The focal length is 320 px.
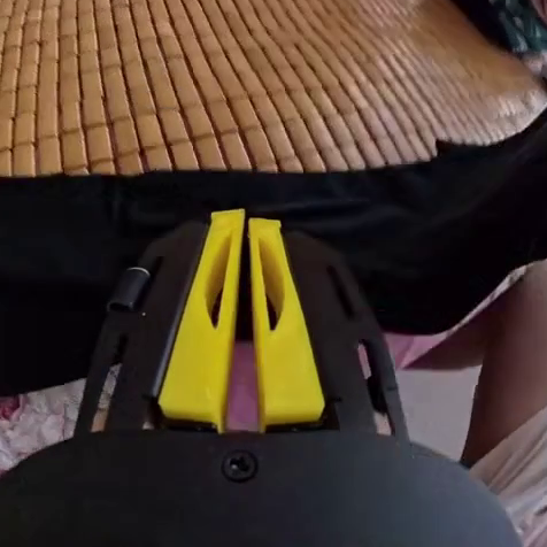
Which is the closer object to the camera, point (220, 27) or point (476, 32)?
point (220, 27)

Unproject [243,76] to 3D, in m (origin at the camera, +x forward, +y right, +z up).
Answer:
(0.326, -0.033, 0.226)

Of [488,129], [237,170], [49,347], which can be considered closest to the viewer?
[49,347]

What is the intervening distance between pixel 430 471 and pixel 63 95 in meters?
0.398

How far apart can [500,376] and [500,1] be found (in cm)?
73.8

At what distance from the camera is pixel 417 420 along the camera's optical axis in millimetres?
926

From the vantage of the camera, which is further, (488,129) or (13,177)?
(488,129)

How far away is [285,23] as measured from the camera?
0.369 meters

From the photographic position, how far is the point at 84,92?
27.1 cm

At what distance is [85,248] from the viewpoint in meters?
0.236

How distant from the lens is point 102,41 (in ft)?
0.947

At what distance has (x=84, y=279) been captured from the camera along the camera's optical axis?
0.757ft

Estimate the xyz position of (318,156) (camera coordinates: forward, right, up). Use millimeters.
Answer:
(324, 50, 122)

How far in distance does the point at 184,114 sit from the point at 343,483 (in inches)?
13.10

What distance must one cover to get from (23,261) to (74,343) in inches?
3.14

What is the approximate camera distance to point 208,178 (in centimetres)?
28.1

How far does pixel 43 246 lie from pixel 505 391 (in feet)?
1.762

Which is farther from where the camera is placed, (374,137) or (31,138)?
(374,137)

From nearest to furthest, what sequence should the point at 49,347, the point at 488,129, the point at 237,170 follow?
the point at 49,347 → the point at 237,170 → the point at 488,129

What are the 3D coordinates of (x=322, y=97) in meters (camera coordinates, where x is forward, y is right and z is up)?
(0.346, 0.062, 0.208)

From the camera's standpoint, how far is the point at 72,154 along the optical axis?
0.256 meters

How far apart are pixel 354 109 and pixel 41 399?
0.441 meters

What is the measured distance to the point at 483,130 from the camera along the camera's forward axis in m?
0.416
